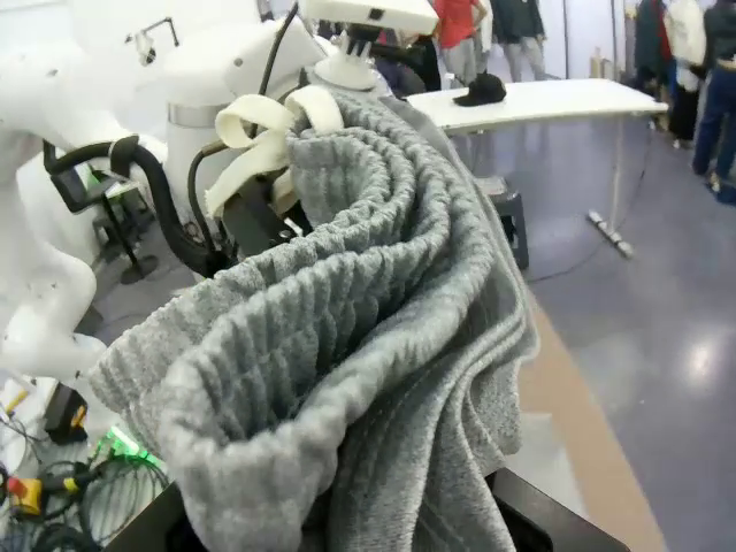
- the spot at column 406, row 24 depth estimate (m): 0.20
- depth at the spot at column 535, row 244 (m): 2.16
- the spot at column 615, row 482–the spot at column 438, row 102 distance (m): 1.72
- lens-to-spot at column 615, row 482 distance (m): 0.39
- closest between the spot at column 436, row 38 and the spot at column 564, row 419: spot at column 564, row 419
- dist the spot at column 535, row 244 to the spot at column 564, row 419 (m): 1.85
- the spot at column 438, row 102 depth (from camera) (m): 1.74
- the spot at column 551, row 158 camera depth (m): 2.95
